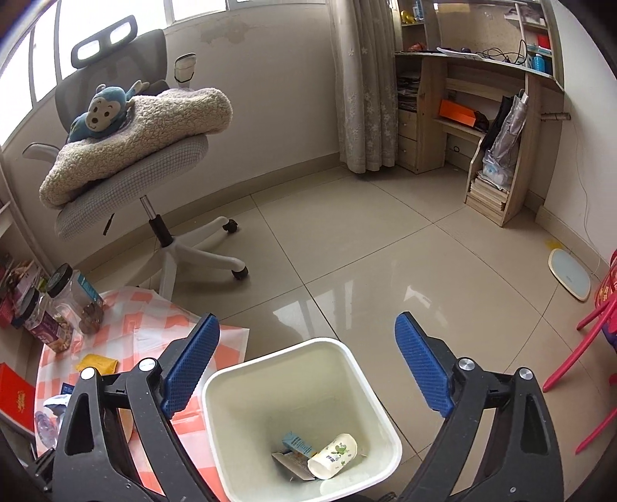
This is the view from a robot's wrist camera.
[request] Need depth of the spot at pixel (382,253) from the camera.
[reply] Maybe 81.3 centimeters.
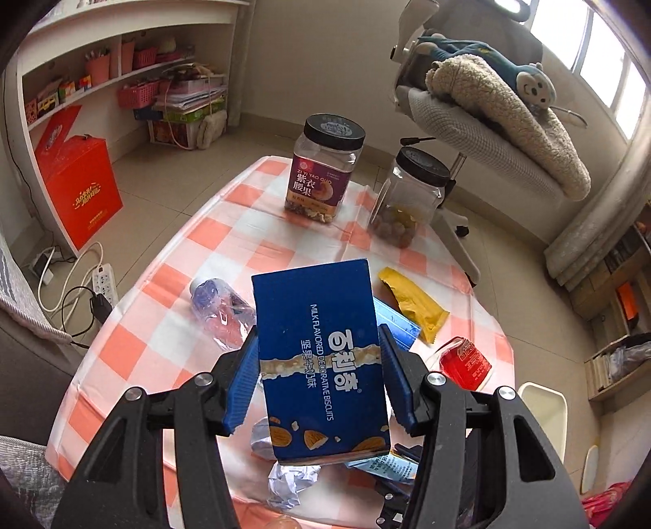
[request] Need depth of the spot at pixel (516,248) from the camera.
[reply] Maybe 110.6 centimeters.
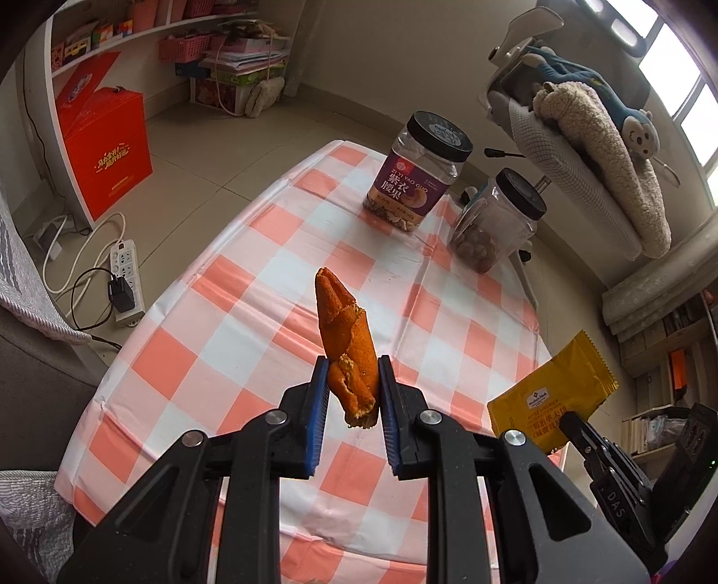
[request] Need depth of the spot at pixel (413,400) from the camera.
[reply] Maybe 8.6 centimeters.
